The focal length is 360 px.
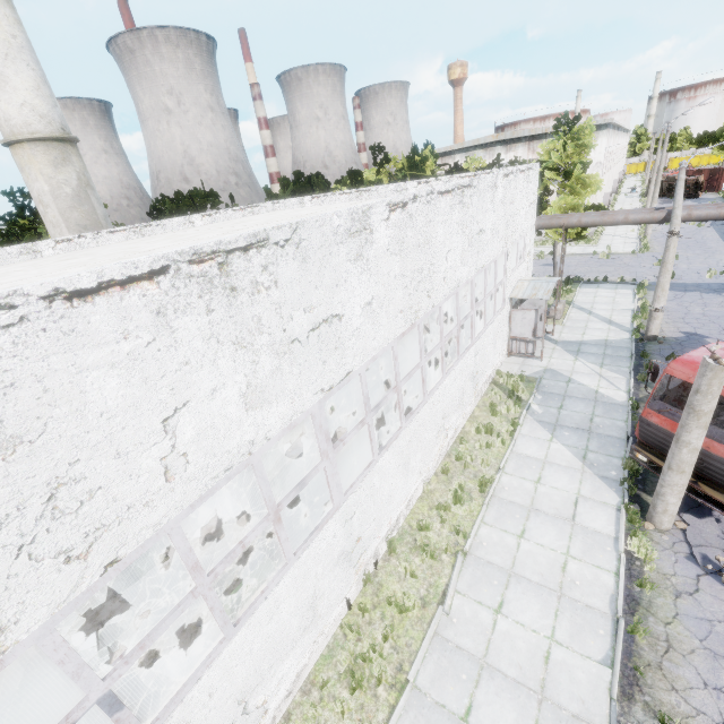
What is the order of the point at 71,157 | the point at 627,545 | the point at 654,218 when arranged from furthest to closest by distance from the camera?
the point at 71,157
the point at 654,218
the point at 627,545

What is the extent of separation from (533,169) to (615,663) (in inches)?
684

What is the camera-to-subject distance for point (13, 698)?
7.31 meters

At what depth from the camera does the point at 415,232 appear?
805cm

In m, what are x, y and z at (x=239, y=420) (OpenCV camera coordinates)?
(-1.63, 0.77, 4.80)

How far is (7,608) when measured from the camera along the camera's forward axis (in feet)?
10.1

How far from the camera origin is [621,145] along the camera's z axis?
5825cm

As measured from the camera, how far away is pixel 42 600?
129 inches

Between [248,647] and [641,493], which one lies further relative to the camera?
[641,493]

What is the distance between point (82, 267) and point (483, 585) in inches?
527

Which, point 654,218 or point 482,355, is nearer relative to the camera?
point 482,355

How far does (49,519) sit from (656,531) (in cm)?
1152

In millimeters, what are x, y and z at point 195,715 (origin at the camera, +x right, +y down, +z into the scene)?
(-2263, 4795, 4910)

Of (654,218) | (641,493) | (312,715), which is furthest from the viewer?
(654,218)

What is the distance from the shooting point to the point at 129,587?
9.14m

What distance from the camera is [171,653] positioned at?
25.1 ft

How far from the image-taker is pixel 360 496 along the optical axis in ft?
25.3

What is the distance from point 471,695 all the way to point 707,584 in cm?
547

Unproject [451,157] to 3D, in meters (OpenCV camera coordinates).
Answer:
(9.84, -22.35, 39.62)

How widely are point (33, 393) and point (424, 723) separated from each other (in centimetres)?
774

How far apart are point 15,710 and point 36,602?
724 cm

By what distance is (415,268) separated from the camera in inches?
327
